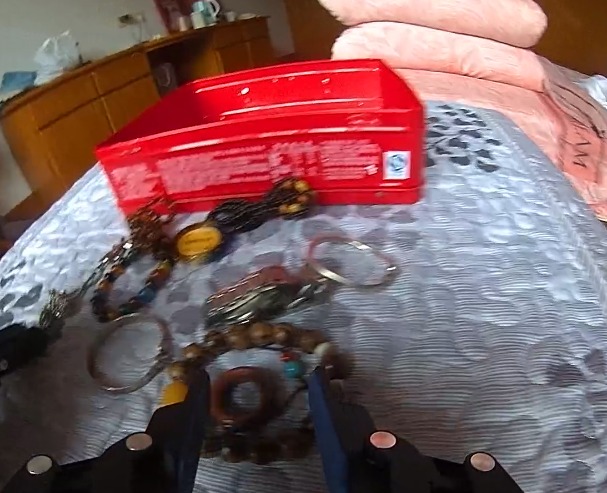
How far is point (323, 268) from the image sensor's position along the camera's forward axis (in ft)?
0.604

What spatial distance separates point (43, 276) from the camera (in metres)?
0.219

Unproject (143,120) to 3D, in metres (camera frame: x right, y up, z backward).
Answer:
(-0.153, 0.130, -0.297)

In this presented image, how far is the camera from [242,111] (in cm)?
41.8

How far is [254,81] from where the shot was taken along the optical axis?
0.393 metres

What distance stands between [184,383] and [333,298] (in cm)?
8.4

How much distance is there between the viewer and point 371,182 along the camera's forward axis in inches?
8.86

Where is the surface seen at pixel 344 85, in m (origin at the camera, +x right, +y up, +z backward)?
(0.055, 0.199, -0.387)

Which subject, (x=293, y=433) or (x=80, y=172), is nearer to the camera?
(x=293, y=433)

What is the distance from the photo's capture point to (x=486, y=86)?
28.91 inches

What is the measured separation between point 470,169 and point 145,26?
260.5cm

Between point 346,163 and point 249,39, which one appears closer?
point 346,163

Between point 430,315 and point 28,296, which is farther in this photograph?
point 28,296

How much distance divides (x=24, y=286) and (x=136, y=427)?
19.1 centimetres

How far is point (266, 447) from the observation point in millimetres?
107

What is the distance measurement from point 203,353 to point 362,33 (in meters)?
1.013

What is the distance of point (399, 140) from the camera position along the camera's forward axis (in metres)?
0.204
